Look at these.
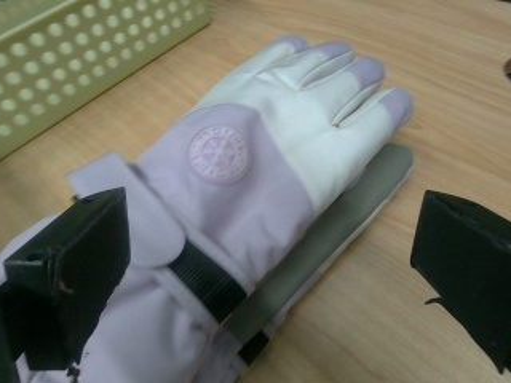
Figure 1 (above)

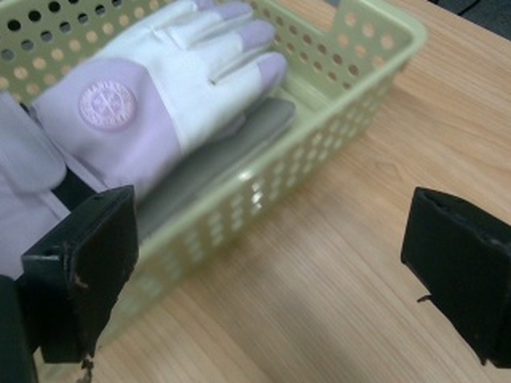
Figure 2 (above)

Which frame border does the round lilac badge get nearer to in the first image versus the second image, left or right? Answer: Right.
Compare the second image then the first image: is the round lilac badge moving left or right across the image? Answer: Right.
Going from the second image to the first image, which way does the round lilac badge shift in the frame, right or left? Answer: Right.
